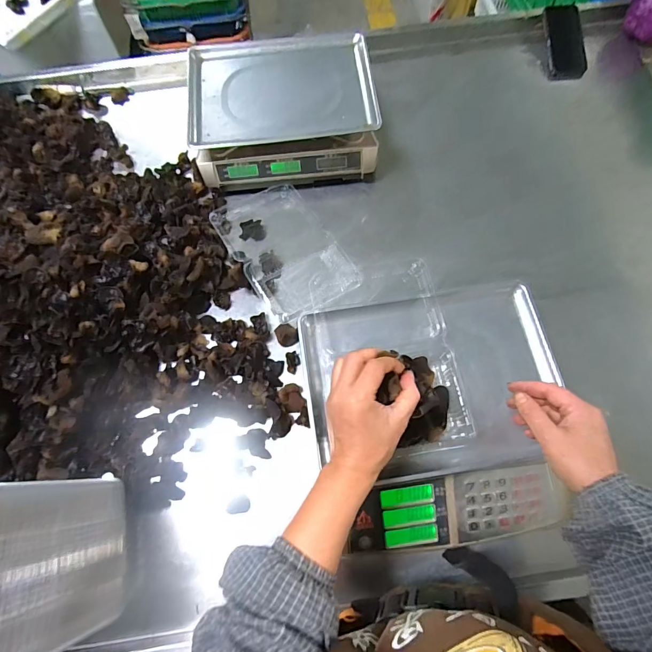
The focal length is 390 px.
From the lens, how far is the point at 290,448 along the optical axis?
604 millimetres

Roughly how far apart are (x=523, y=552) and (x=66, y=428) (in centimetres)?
80.3

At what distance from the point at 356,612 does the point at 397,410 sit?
23.9cm

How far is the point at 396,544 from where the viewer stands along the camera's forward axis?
20.93 inches

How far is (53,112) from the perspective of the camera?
822 mm

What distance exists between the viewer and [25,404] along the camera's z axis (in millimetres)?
559

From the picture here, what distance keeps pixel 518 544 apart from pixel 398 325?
19.91 inches

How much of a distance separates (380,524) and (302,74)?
0.782m

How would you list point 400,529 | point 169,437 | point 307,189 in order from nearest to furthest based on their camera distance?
point 400,529 < point 169,437 < point 307,189

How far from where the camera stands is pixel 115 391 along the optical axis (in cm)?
61.3

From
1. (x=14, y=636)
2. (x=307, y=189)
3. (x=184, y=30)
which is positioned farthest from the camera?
(x=184, y=30)

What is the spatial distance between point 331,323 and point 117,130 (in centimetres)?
67.7

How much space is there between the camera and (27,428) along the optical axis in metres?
0.557

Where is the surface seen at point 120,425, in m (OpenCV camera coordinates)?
(-0.324, 0.156, 0.612)

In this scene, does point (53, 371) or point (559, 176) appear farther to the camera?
point (559, 176)

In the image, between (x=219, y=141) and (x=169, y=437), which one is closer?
(x=169, y=437)

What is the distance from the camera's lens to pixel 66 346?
1.830 ft

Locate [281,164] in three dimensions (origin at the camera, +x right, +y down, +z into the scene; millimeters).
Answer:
(-82, -301, 723)

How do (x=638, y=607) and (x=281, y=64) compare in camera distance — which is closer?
(x=638, y=607)

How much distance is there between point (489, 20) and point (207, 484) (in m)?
1.178

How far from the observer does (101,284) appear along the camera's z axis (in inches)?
23.08

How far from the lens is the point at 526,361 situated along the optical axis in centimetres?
53.6

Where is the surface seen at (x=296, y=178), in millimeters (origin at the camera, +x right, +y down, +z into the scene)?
(-57, -281, 742)
